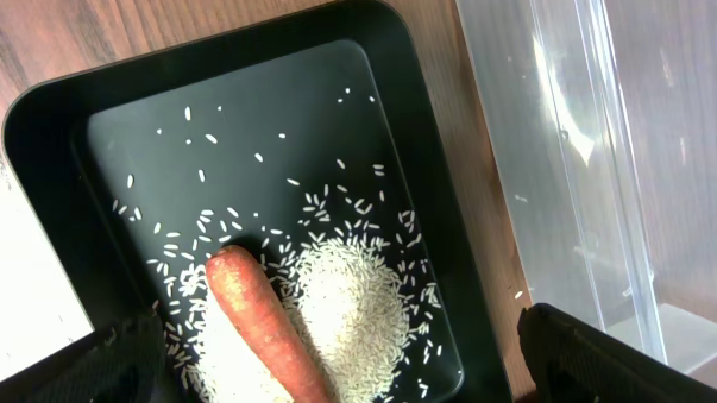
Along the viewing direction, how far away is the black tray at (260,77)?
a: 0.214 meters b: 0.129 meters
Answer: a: 0.214 meters
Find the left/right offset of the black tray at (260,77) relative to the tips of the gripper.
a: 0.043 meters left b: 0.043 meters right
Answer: a: 0.043 meters left
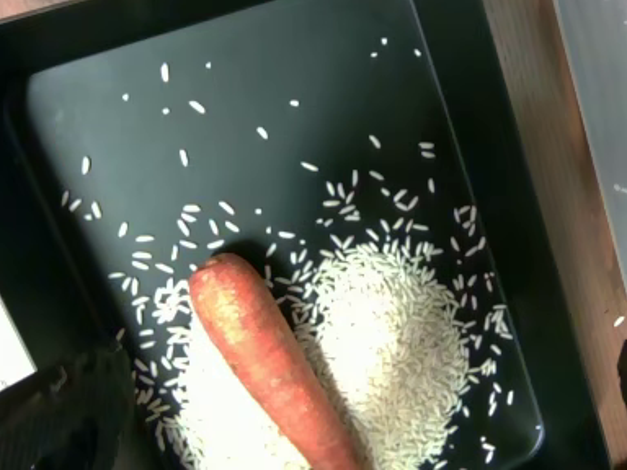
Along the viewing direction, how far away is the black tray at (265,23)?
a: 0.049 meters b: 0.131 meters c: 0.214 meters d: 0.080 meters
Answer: c: 0.214 meters
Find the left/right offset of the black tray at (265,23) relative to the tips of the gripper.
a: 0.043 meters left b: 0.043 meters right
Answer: a: 0.043 meters left
